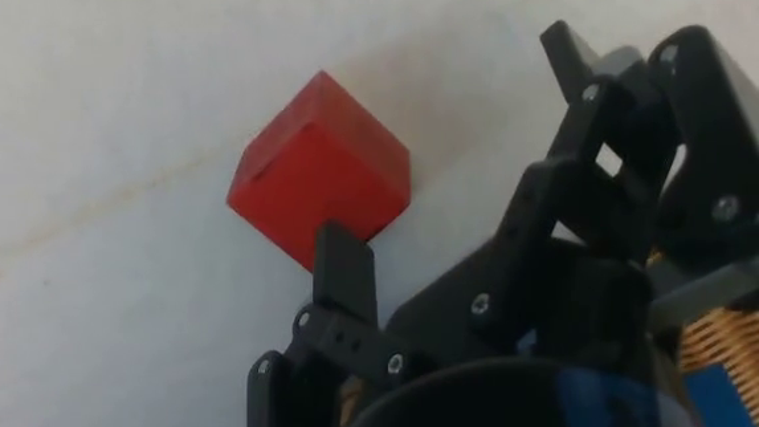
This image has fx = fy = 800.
Q1. If a plate must go to the left of both the red block at <321, 171> and the blue block at <722, 413> in the image, which one must it go beside, the red block at <321, 171> or the blue block at <722, 413>? Return JSON.
A1. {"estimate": "the red block"}

Q2. If the blue block at <722, 413> were shoved to the right across the picture, would it head toward the edge or the middle? Return JSON.
A2. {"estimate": "the edge"}

